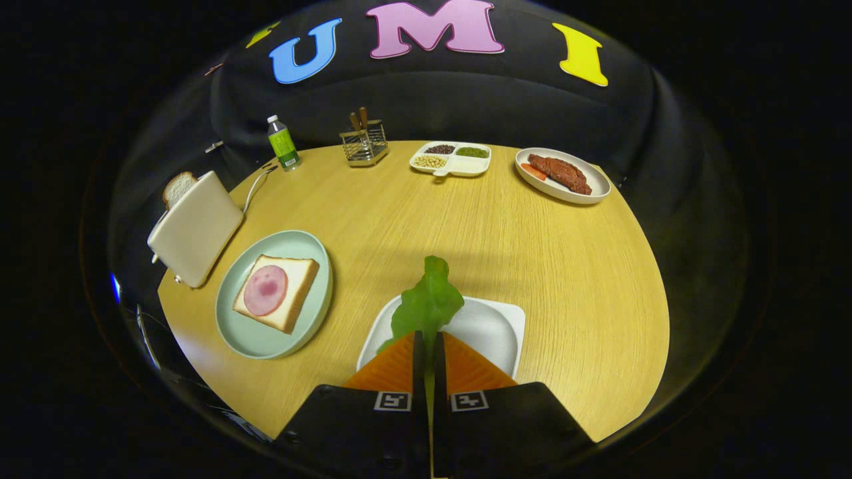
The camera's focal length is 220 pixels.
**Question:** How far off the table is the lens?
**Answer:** 21.5 cm.

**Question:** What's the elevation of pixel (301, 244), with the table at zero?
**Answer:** 2.2 cm.

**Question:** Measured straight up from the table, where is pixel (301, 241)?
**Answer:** 2.7 cm.

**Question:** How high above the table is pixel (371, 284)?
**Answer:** 0.0 cm.

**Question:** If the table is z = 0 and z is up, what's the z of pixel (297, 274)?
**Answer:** 2.4 cm.

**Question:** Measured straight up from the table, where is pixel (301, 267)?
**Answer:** 2.4 cm.

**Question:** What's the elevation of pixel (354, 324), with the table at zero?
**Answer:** 0.0 cm.

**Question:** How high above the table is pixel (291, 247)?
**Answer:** 1.9 cm.

